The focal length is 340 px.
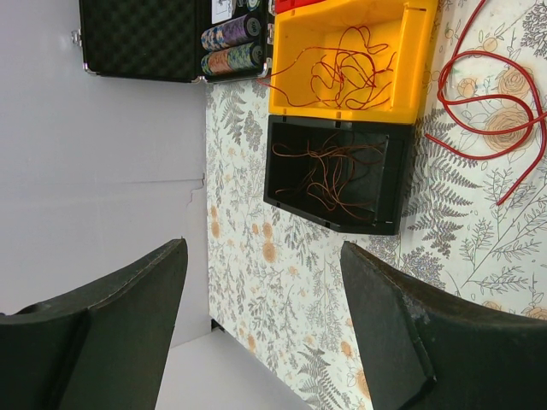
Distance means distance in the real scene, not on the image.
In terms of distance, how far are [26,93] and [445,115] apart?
2.123 feet

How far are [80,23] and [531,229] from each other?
0.732 metres

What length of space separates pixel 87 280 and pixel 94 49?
1.452 feet

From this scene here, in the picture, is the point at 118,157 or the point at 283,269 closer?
the point at 283,269

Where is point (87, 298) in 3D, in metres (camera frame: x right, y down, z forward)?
(-0.044, 0.022, 0.081)

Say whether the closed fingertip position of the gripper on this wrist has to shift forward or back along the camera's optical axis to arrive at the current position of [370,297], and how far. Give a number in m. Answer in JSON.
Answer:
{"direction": "back", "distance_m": 0.041}

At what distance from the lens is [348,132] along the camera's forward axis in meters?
0.430

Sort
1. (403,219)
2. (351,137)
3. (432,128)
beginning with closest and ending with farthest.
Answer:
(432,128) → (403,219) → (351,137)

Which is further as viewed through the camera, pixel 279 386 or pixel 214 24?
pixel 279 386

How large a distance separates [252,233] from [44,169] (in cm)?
39.8

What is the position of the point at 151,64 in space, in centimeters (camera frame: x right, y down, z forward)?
(-21.9, -27.3, 63.2)

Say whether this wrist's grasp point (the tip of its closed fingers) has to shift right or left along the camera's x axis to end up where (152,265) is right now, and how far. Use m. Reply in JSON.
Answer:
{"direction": "left", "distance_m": 0.036}

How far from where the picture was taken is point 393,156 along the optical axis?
348 millimetres

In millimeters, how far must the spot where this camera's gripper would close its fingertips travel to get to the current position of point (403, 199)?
264

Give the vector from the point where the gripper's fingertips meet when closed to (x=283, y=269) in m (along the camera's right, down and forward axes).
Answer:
(0.030, 0.089, 0.436)

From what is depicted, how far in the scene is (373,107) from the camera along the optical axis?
395 millimetres

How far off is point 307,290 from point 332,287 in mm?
60

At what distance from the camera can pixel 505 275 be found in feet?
1.026

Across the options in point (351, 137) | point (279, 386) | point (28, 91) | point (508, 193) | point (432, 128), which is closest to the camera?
point (508, 193)

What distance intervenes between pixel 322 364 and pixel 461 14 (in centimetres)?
49.6

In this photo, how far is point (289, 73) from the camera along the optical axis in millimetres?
430

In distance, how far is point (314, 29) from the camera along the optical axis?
41.4 centimetres

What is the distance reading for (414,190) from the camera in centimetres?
37.4

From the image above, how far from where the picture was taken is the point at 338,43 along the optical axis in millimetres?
418

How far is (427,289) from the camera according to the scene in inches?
3.60

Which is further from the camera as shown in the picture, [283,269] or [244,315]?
[244,315]

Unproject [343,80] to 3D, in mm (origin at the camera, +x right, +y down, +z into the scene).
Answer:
(97, -162, 425)
